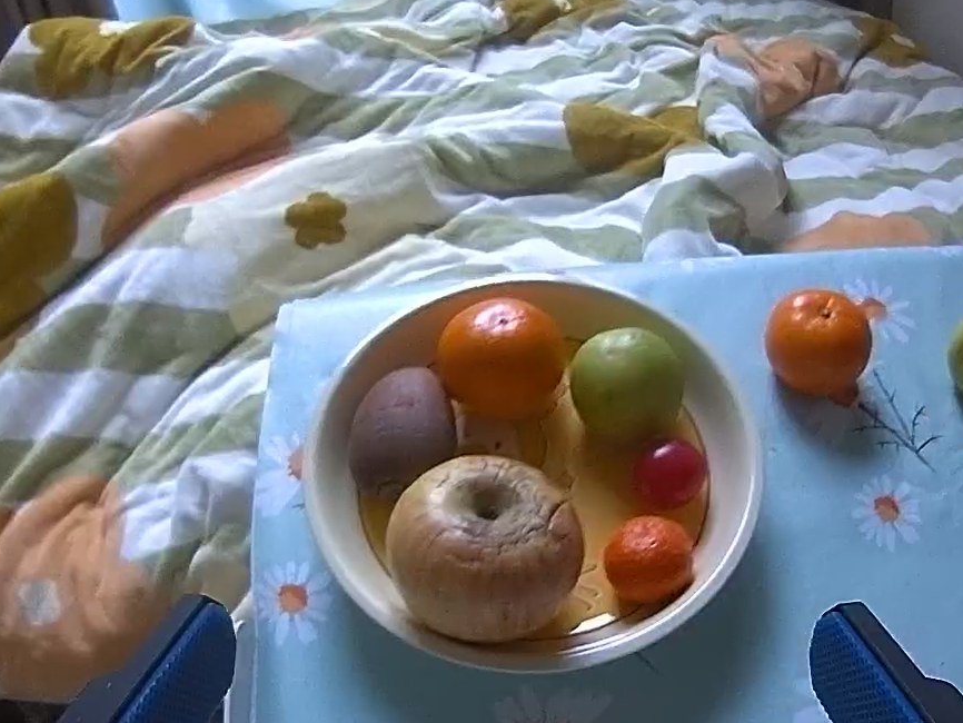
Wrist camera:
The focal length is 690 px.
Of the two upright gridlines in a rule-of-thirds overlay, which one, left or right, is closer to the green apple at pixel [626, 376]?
right
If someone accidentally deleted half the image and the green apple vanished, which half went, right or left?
right
